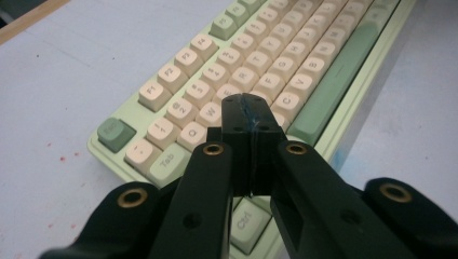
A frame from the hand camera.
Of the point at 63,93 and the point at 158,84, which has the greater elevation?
point at 158,84
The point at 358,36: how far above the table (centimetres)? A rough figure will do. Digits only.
3
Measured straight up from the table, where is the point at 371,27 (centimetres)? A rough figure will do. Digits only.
3
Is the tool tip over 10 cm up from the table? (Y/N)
N
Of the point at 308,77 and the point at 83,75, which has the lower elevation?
point at 83,75
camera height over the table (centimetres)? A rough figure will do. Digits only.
15
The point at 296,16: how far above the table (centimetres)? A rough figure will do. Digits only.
3
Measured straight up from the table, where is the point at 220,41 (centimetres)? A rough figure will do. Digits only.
3
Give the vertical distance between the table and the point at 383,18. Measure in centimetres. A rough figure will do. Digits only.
3
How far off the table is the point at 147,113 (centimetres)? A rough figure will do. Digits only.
3
